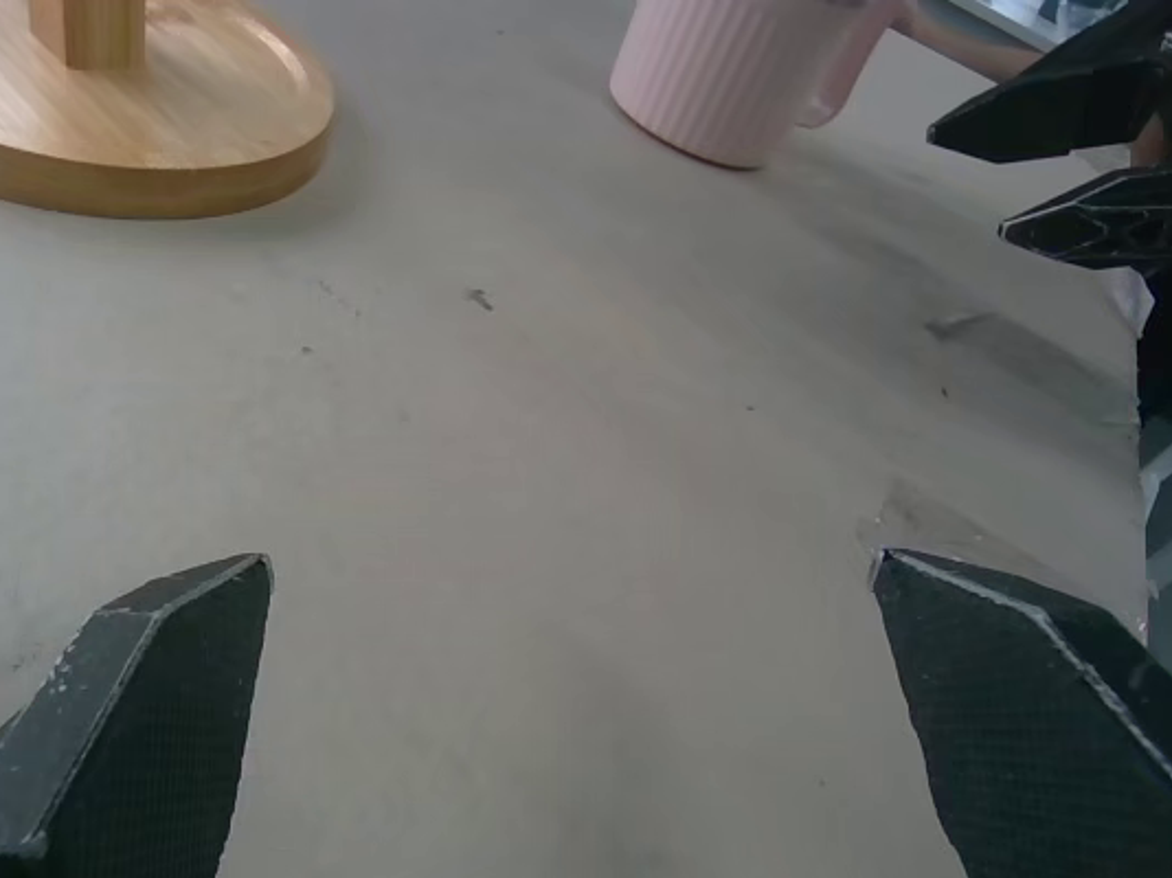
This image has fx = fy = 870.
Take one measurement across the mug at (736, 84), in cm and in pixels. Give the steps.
Real size ~ 9.6 cm
Endpoints: (611, 84), (854, 84)
Size in pixels = 854 - 611 = 243 px
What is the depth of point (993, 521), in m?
0.218
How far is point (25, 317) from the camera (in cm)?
16.4
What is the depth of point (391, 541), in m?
0.155
